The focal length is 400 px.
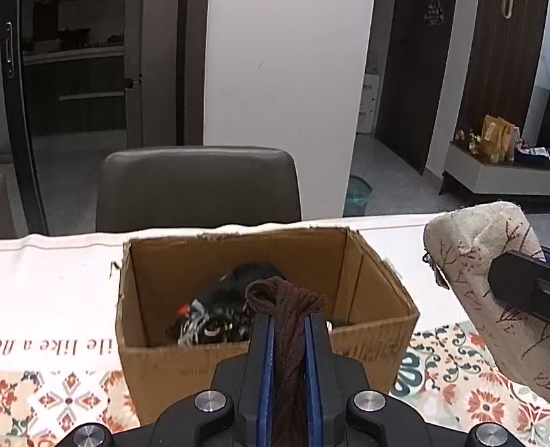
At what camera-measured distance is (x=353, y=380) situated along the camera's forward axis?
0.300 feet

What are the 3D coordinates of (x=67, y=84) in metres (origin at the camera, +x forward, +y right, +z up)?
(2.873, -1.762, 1.173)

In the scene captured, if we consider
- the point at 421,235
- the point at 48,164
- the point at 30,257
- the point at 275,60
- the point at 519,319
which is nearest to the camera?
the point at 519,319

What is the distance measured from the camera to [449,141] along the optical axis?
8.343 feet

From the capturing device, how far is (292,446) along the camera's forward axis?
0.105 m

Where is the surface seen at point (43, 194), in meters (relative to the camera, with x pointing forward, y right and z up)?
(2.208, -1.473, 0.182)

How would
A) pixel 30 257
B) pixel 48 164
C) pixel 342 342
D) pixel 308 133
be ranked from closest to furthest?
pixel 342 342, pixel 30 257, pixel 308 133, pixel 48 164

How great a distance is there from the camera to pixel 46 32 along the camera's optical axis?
2.906 meters

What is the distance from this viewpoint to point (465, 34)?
2231 mm

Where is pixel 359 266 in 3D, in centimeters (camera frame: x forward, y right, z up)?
(39.8, 8.7, -4.5)

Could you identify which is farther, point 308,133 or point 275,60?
point 308,133

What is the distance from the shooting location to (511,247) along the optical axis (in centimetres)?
12.9

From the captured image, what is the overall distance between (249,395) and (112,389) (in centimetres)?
37.0

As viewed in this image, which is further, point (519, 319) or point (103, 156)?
point (103, 156)

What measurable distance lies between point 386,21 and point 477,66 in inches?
53.64

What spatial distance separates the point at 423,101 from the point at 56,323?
9.934 ft

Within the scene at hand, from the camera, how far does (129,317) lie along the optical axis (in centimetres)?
30.3

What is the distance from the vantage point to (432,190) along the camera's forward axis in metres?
2.719

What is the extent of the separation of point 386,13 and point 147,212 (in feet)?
11.302

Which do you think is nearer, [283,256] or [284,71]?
[283,256]

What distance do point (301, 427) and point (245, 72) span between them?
1.352m

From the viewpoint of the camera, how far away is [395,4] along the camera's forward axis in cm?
311.2

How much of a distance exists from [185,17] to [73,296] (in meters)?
1.058
